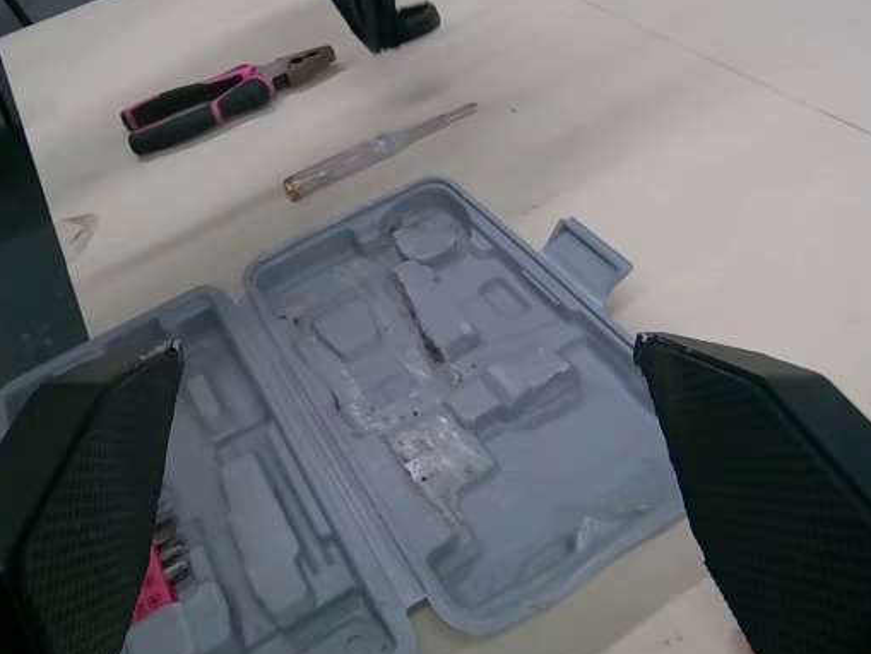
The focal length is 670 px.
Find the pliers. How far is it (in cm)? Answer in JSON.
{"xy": [178, 113], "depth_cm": 45.5}
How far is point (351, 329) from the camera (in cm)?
30.8
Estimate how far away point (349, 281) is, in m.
0.33
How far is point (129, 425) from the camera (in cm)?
7.8
